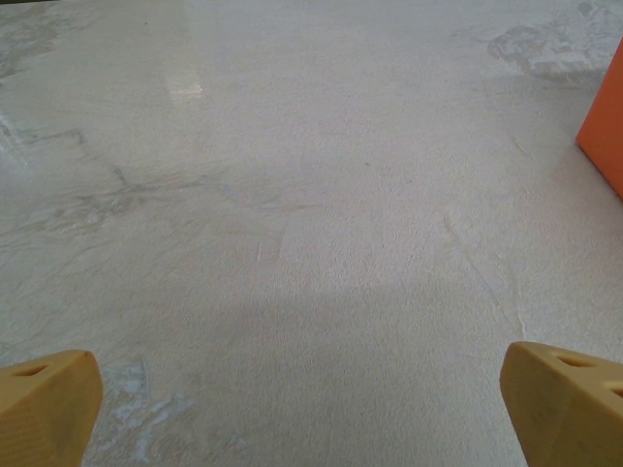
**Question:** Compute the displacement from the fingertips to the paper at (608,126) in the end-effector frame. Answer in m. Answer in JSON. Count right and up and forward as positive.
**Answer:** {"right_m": 0.158, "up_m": 0.024, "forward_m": 0.134}

